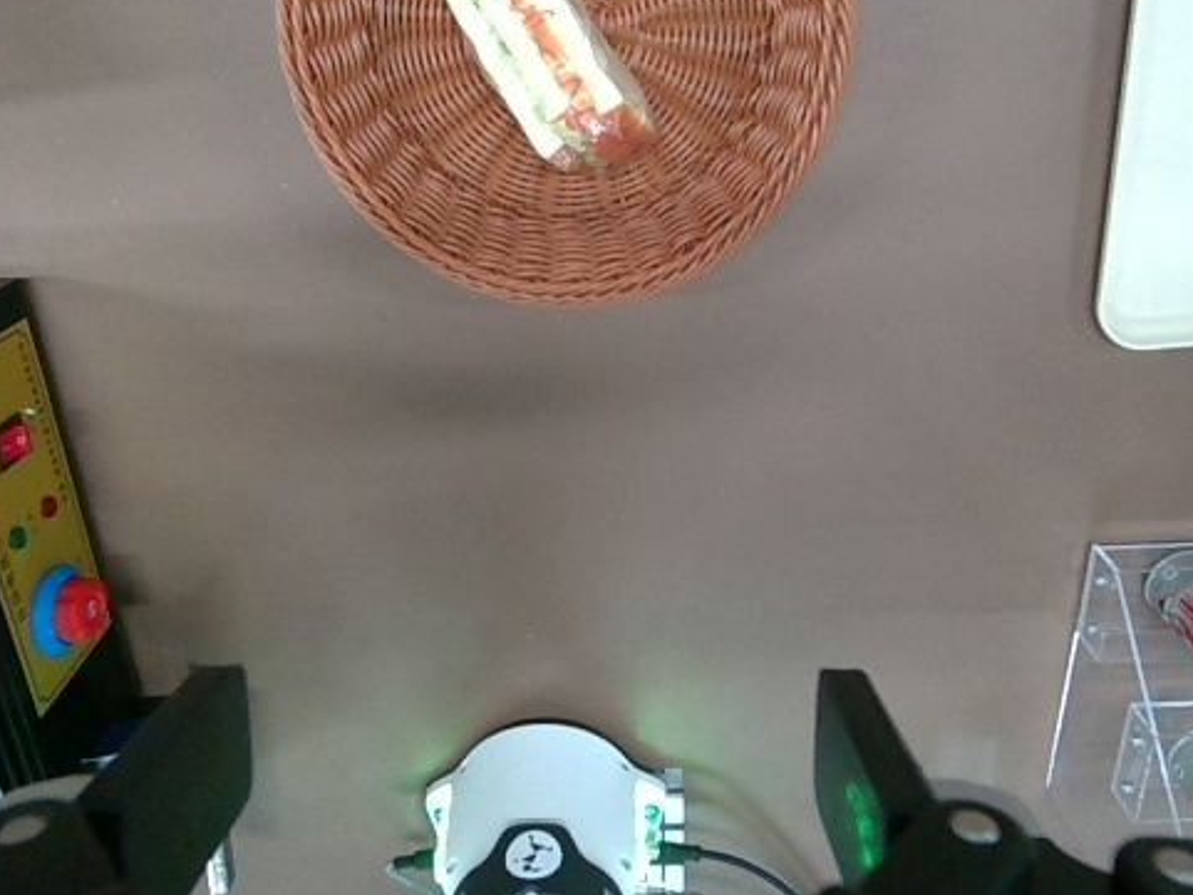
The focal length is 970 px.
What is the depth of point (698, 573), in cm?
68.3
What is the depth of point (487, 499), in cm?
65.9
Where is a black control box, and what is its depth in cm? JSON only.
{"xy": [26, 536], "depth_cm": 58.3}
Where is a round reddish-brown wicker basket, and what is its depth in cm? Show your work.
Position in the image: (383, 137)
Opposite edges: (279, 35), (851, 35)
Size in the image = 851 − 279 = 572 px
Actual size ≈ 29.1 cm
Distance from the camera = focal length × actual size / size in the image = 970 × 29.1 / 572 = 49.3 cm
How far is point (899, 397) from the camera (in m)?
0.628
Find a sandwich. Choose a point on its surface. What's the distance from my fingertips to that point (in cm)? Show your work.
Where the fingertips would meet: pixel (540, 683), depth ≈ 16.3 cm
Sandwich: pixel (539, 40), depth ≈ 44.8 cm
Forward = object depth − fingertip depth = 44.8 − 16.3 = 28.5 cm
Right of the fingertips ≈ -2.2 cm
Down from the fingertips ≈ -20.8 cm
Total distance = √(forward² + right² + down²) = √(28.5² + (-2.2)² + (-20.8)²) = 35.4 cm
